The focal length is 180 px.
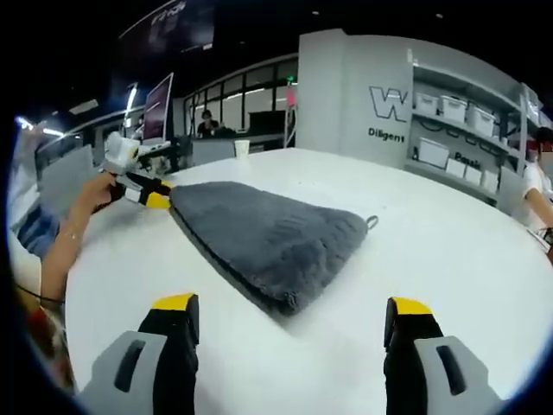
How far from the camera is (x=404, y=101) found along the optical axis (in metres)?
1.706

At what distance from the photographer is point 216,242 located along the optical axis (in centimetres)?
21.9

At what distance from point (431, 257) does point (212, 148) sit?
8.560 ft

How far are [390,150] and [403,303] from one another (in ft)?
8.651

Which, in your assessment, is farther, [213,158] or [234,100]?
[234,100]

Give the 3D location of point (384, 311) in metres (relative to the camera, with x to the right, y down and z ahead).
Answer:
(0.104, 0.103, 0.155)

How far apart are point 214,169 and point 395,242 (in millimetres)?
624

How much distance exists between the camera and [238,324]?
0.480 ft

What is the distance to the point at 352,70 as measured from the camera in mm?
1894

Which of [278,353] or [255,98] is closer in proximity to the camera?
[278,353]

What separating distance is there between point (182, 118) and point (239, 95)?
2588 mm

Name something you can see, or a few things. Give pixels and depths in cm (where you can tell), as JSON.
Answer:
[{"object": "table", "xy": [449, 251]}, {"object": "paper cup", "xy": [241, 149], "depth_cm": 77.1}]

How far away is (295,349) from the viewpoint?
126 mm

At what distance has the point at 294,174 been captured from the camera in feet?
1.937

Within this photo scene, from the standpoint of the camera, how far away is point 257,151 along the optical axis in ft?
7.950

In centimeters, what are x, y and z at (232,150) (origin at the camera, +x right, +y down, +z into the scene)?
(-68.0, -81.0, 214.1)

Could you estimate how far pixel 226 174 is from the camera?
0.581 meters

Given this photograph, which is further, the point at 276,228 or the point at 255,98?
the point at 255,98
